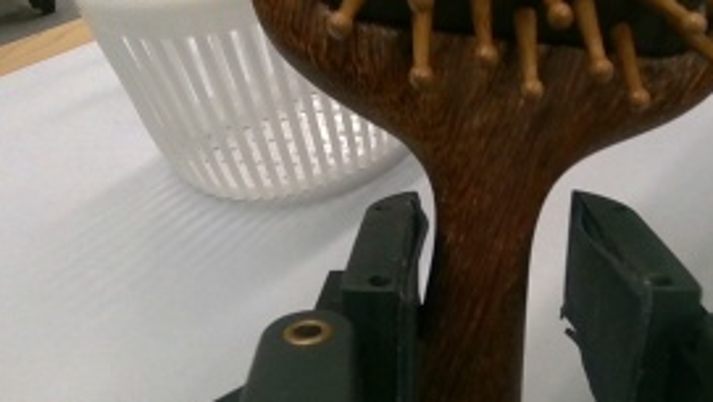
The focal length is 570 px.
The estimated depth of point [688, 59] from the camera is 7.5 centimeters.
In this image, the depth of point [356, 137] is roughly 23.9 centimeters.
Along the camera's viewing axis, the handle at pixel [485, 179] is 8.0 centimeters out.
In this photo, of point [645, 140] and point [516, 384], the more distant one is point [645, 140].
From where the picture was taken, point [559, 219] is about 21.9 centimeters away.
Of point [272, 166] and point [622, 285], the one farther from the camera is point [272, 166].
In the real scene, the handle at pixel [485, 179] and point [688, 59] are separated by 3.3 centimeters, point to point.
